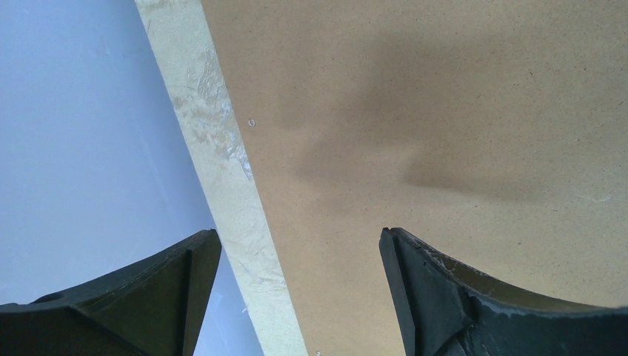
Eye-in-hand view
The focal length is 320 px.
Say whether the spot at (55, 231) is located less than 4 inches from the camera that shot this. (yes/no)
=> no
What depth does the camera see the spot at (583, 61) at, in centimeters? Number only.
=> 12.2
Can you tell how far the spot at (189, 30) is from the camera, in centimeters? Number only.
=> 20.0
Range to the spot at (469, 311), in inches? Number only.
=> 2.8
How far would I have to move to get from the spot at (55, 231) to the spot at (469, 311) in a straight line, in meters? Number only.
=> 0.255
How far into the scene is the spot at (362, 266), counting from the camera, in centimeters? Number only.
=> 21.3
